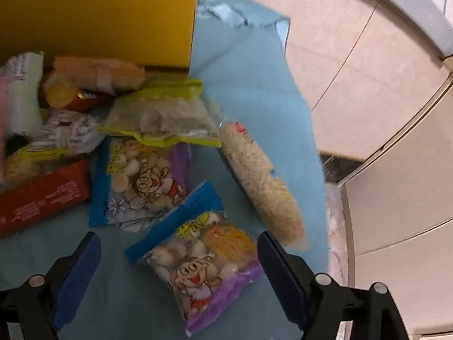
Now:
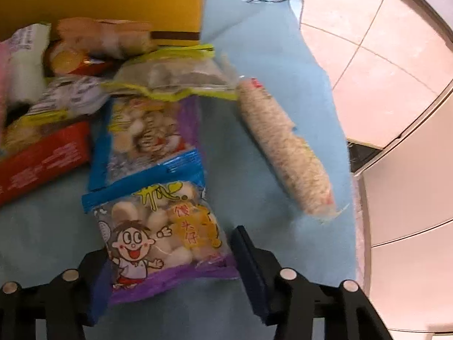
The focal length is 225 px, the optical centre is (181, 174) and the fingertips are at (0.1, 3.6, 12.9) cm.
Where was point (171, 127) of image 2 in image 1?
[164, 170]
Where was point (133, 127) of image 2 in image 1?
[129, 168]
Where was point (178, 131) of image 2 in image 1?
[171, 173]
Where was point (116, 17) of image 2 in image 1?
[110, 54]
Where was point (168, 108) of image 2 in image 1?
[161, 150]
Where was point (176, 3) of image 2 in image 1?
[168, 39]
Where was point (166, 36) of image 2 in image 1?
[157, 69]
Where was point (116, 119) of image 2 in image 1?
[113, 160]
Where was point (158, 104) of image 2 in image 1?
[151, 147]
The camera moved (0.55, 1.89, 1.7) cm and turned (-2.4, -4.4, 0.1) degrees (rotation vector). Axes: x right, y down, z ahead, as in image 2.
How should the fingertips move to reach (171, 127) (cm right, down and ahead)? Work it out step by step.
In image 1: (164, 170)
Lens distortion: small
Without the rotation = (164, 170) rotated by (2.4, 4.4, -0.1) degrees = (181, 161)
Shift in y = 161 - 127 = 34 px
Pixels from centre = 161 - 174 = -13 px
Depth = (focal length * move down - pixels from centre * move ahead) / shift = (225 * 1.89 - (-13) * 1.7) / 34 = (425.25 - (-22.1)) / 34 = 447.35 / 34 = 13.2 cm
Right of the camera = (x - centre x) * depth / focal length = (171 - 181) * 13.2 / 225 = -0.6 cm
Down from the camera = (y - centre y) * depth / focal length = (127 - 174) * 13.2 / 225 = -2.8 cm
Offset = (right, down, depth) - fingertips = (-0.6, -2.8, 13.2) - (0.1, 3.6, 12.9) = (-0.7, -6.4, 0.3) cm
If I closed now, would that point be between the fingertips? no
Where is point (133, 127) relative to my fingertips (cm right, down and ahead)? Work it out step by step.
In image 1: (129, 168)
Lens distortion: small
Without the rotation = (129, 168) rotated by (2.4, 4.4, -0.1) degrees = (147, 159)
Shift in y = 159 - 127 = 32 px
Pixels from centre = 159 - 174 = -15 px
Depth = (focal length * move down - pixels from centre * move ahead) / shift = (225 * 1.89 - (-15) * 1.7) / 32 = (425.25 - (-25.5)) / 32 = 450.75 / 32 = 14.1 cm
Right of the camera = (x - centre x) * depth / focal length = (133 - 181) * 14.1 / 225 = -3.0 cm
Down from the camera = (y - centre y) * depth / focal length = (127 - 174) * 14.1 / 225 = -2.9 cm
Offset = (right, down, depth) - fingertips = (-3.0, -2.9, 14.1) - (0.1, 3.6, 12.9) = (-3.1, -6.5, 1.2) cm
If I closed now, would that point be between the fingertips? no
